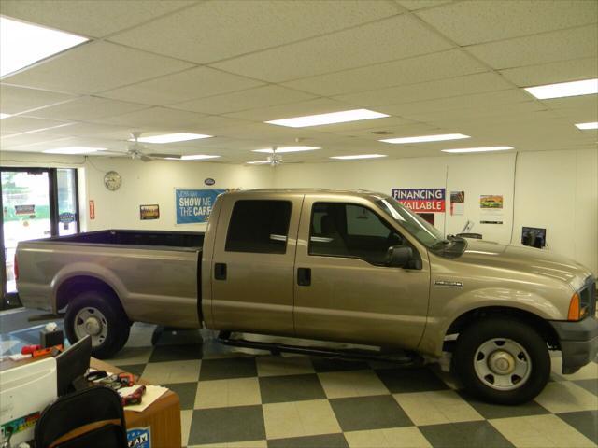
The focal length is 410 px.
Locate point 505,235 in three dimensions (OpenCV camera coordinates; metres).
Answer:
(4.41, 0.25, 8.77)

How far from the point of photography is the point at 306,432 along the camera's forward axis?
2934mm

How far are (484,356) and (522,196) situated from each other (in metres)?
6.28

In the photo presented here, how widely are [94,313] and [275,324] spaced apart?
1.97 metres

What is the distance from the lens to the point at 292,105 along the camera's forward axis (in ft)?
12.2

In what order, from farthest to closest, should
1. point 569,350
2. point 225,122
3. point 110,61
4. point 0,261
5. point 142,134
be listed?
point 0,261 > point 142,134 > point 225,122 > point 569,350 > point 110,61

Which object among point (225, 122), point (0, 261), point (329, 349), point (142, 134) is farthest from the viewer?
point (0, 261)

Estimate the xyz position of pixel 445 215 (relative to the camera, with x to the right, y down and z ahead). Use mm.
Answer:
(3363, -204, 9461)

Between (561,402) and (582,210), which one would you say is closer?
(561,402)

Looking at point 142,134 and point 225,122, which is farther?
point 142,134

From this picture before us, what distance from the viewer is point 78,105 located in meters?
3.64

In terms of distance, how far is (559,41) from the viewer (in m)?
2.14

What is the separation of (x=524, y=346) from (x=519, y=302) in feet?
1.22

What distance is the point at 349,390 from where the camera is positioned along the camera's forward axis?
140 inches

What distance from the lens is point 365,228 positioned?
373 cm

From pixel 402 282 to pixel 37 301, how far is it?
377cm

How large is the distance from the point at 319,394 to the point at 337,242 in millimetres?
1307

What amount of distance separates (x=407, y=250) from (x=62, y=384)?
97.2 inches

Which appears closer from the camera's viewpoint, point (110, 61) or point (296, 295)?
point (110, 61)

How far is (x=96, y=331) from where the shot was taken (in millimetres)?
4207

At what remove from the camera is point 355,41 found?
2.13m

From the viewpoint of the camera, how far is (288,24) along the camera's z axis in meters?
1.90

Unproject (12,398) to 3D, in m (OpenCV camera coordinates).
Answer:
(-1.01, 0.61, 1.45)
